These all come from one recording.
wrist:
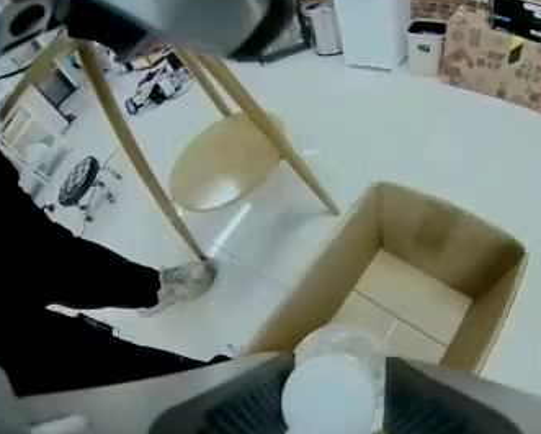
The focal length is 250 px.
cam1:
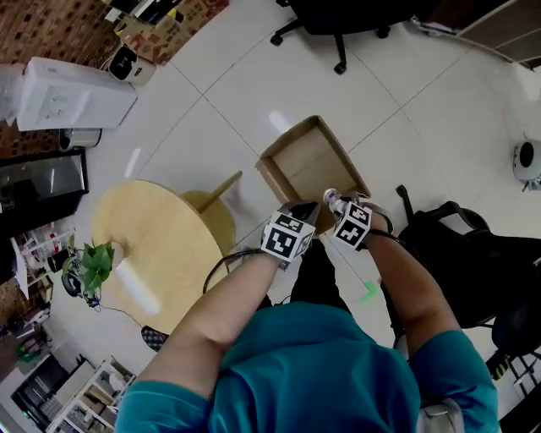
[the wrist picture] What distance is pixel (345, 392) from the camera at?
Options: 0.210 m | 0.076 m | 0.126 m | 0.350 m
0.076 m
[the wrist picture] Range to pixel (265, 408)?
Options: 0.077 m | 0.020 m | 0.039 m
0.077 m
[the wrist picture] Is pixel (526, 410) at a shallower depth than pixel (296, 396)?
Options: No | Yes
Yes
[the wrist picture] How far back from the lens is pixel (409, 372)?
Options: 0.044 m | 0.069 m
0.069 m
